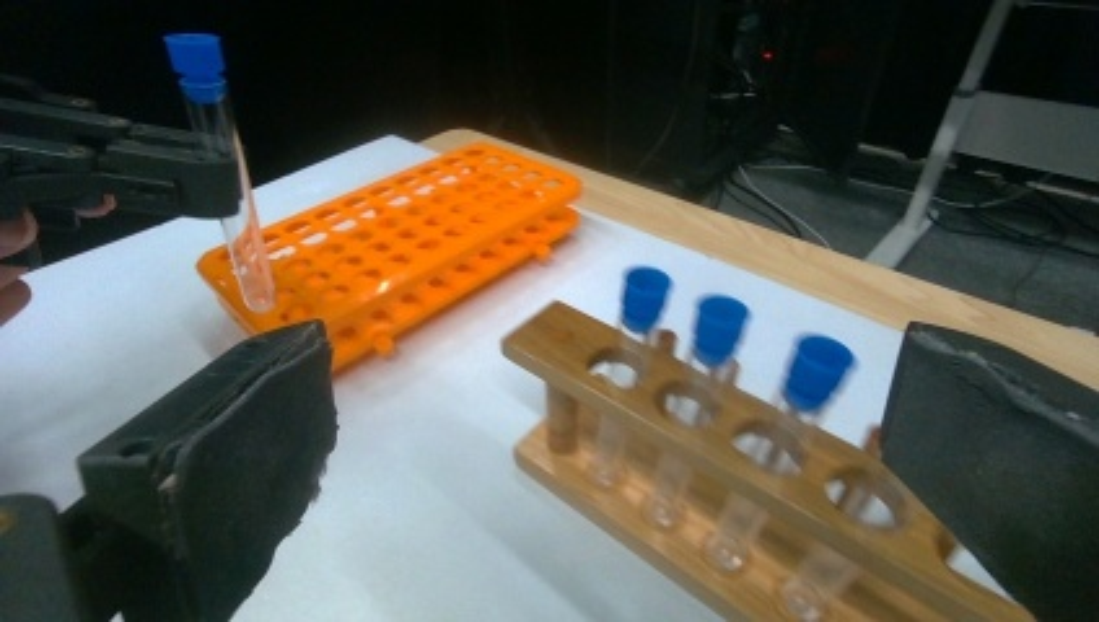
1. In a selfie-style mirrored version of this photo, is the orange rack seen at (382, 255) on the left side?
No
2. Which direction, right or left, would you tug the blue-capped tube seen at (193, 45) to get it farther from the middle of the image?
Left
3. Would pushing the blue screw cap seen at (646, 288) toward the blue-capped tube seen at (193, 45) send it rightward in this image?
No
